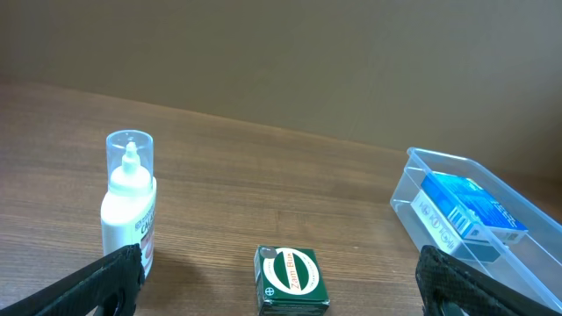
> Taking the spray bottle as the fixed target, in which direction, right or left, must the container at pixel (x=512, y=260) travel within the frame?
left
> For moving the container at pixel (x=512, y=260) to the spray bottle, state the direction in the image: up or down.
up
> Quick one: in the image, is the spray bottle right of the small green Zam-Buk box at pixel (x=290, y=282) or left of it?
left
